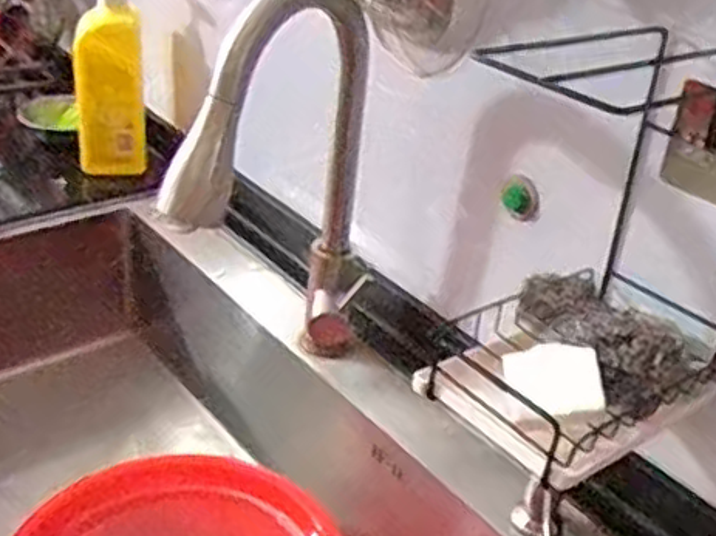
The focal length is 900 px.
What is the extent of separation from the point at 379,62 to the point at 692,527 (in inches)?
18.25

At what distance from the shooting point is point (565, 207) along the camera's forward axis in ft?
2.498

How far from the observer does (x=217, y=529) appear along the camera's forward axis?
906mm

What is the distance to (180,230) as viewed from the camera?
3.971 ft

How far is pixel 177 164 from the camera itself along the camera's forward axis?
67.4 cm

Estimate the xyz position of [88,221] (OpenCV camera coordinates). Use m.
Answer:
(-0.338, -0.058, 1.137)

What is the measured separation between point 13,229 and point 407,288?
48.9 cm

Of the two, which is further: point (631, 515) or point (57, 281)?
point (57, 281)

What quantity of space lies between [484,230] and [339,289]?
0.529 ft

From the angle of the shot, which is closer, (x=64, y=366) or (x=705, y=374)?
(x=705, y=374)

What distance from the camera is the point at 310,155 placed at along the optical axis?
125.1cm

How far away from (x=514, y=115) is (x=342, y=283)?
9.69 inches

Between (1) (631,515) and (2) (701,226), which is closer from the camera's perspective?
(2) (701,226)

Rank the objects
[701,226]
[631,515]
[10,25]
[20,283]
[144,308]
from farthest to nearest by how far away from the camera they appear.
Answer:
[10,25]
[144,308]
[20,283]
[631,515]
[701,226]

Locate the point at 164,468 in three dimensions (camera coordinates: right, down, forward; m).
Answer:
(-0.198, 0.206, 0.927)

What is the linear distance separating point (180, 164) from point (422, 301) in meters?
0.335

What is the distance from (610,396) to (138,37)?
81.7 centimetres

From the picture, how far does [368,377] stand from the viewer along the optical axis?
3.069ft

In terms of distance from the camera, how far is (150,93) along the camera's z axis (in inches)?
49.39

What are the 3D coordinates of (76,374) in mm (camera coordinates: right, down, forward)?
(-373, 142, 1202)

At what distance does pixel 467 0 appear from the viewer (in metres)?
0.759

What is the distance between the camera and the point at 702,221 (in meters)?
0.655

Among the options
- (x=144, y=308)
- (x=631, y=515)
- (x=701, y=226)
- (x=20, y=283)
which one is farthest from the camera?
(x=144, y=308)
